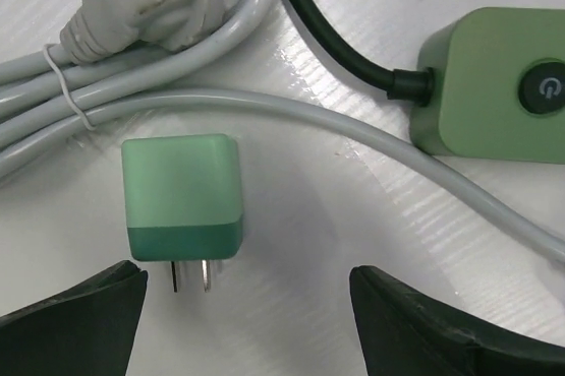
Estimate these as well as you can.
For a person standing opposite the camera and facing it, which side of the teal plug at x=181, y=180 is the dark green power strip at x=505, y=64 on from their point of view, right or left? left
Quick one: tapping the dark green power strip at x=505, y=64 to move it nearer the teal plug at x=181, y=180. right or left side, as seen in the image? right
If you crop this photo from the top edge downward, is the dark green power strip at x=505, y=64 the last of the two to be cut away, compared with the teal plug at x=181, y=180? no
